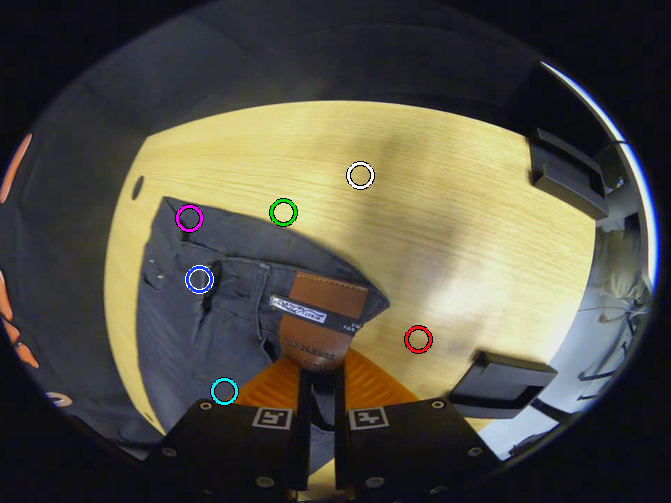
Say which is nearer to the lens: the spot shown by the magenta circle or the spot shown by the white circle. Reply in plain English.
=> Of the spot shown by the white circle and the spot shown by the magenta circle, the one nearer the lens is the spot shown by the white circle.
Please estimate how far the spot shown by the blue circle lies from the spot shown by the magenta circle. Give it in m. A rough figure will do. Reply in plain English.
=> From the spot shown by the blue circle to the spot shown by the magenta circle it is 0.08 meters.
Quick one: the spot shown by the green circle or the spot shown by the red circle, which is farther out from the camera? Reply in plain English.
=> Between the spot shown by the red circle and the spot shown by the green circle, the more distant from the lens is the spot shown by the green circle.
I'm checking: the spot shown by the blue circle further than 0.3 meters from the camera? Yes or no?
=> no
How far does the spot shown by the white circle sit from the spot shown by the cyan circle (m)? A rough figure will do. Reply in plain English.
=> The 3D distance between the spot shown by the cyan circle and the spot shown by the white circle comes to 0.24 meters.
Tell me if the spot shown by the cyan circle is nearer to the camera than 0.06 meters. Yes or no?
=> no
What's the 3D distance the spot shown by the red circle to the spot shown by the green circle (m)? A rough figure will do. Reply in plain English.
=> Measured point to point, the spot shown by the red circle and the spot shown by the green circle are 0.15 meters apart.
